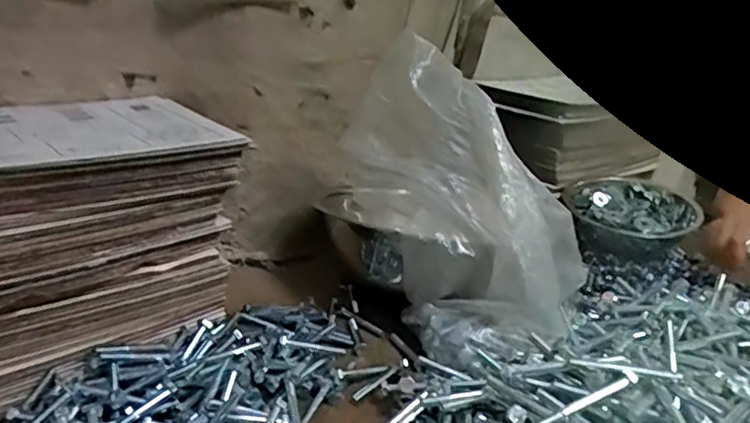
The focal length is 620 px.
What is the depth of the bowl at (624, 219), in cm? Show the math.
Edge pixels: (562, 192), (700, 227)
True size: about 24.2 cm
Apparent size = sqrt((700 - 562)^2 + (227 - 192)^2) = 142 px
Distance = focal length * true size / apparent size = 620 * 24.2 / 142 = 105.7 cm
